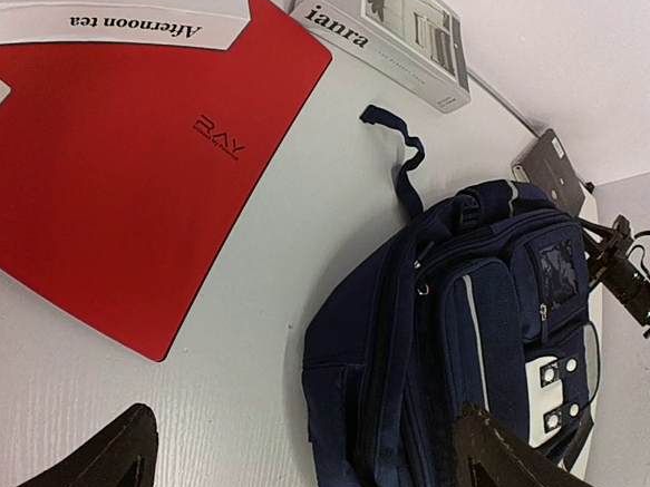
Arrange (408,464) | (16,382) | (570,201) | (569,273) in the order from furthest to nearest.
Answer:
1. (570,201)
2. (569,273)
3. (408,464)
4. (16,382)

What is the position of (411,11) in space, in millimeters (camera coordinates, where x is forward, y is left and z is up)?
(373, -102, 265)

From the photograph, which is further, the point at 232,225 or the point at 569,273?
the point at 569,273

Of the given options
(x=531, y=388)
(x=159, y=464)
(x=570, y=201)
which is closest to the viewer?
(x=159, y=464)

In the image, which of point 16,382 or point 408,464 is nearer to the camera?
point 16,382

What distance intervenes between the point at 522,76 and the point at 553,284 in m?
0.349

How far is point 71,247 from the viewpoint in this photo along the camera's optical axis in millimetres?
192

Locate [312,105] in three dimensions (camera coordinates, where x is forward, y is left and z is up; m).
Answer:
(0.316, 0.010, 0.120)

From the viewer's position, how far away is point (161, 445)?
0.677 feet

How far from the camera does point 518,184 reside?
1.360ft

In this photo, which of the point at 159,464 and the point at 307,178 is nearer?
the point at 159,464

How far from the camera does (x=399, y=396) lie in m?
0.223

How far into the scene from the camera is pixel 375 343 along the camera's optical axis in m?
0.240

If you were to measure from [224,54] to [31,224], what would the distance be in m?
0.190

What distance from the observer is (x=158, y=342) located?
21.7 cm

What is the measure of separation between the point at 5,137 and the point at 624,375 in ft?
3.341

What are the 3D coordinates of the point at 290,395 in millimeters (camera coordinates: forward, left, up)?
(264, 25, -112)

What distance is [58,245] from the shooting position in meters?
0.187

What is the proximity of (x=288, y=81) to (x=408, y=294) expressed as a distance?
198 millimetres

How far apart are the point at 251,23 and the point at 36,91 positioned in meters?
0.186

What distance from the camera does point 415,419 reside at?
236 mm

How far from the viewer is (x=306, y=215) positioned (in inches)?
11.64

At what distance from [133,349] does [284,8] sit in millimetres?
321
